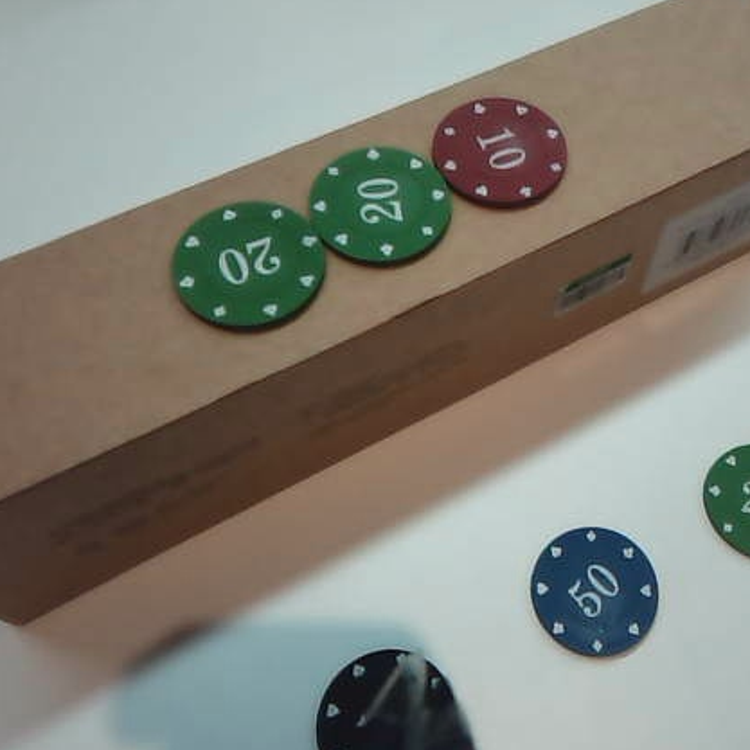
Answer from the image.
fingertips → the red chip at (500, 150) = 17 centimeters
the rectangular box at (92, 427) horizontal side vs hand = left
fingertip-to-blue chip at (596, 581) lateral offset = right 4 centimeters
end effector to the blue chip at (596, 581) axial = 13 centimeters
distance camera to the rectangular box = 19 centimeters
